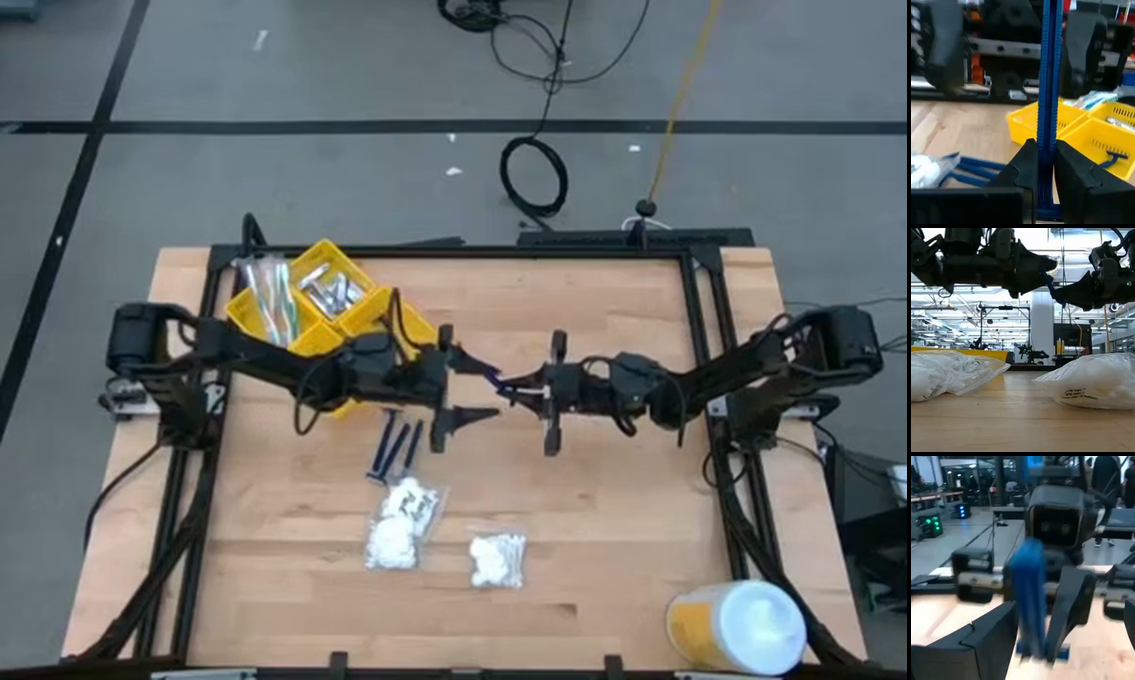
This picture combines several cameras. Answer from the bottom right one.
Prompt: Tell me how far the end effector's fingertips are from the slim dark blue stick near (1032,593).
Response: 2.4 centimeters.

